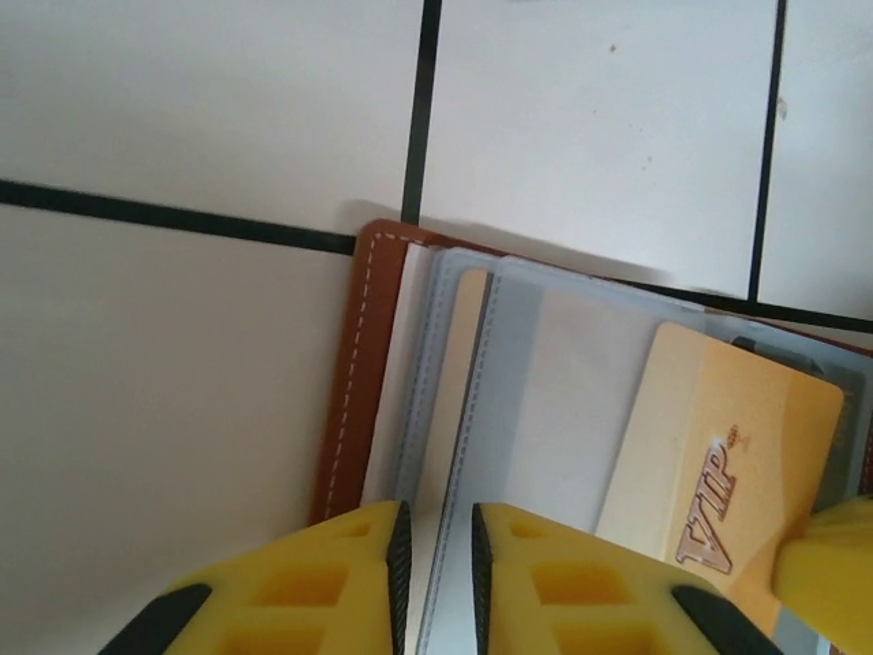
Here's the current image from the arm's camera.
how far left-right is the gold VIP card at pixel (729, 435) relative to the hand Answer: That's 2.6 inches right.
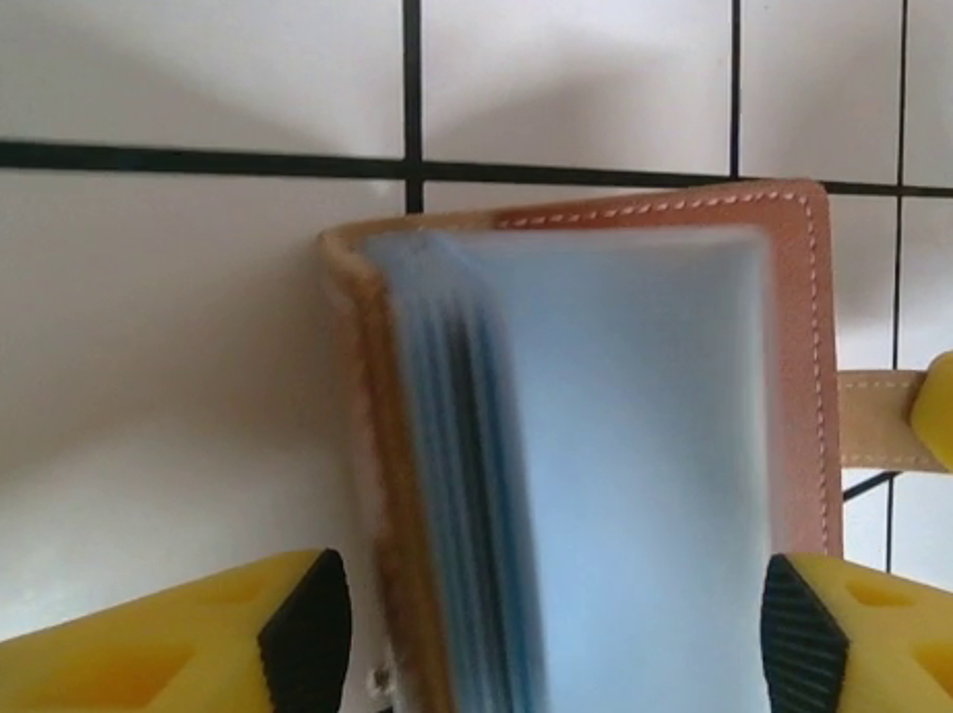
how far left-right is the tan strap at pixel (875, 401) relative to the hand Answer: That's 2.6 inches right.
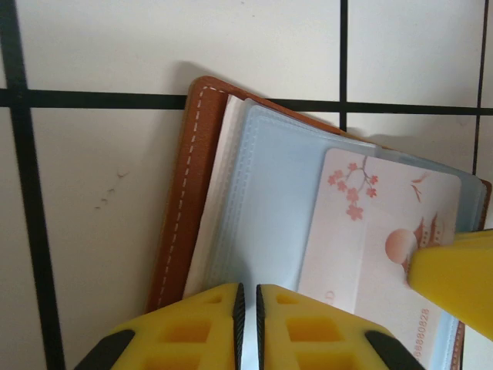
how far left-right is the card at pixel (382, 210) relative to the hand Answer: That's 1.9 inches right.
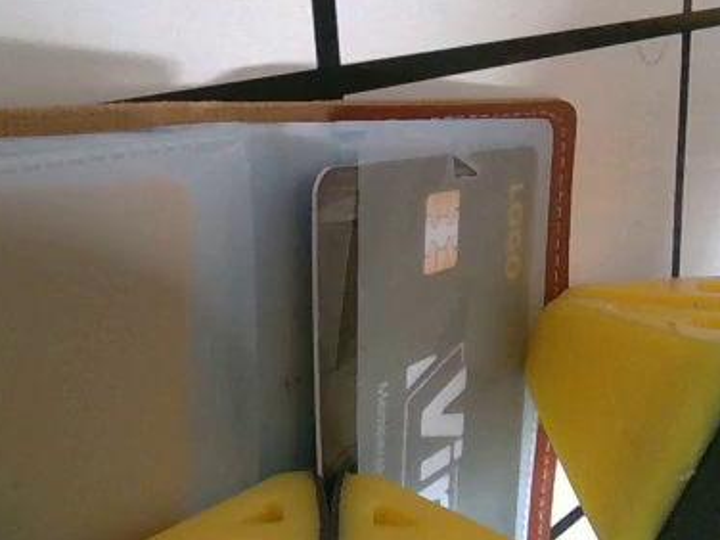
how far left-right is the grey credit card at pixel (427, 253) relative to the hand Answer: That's 0.5 inches right.
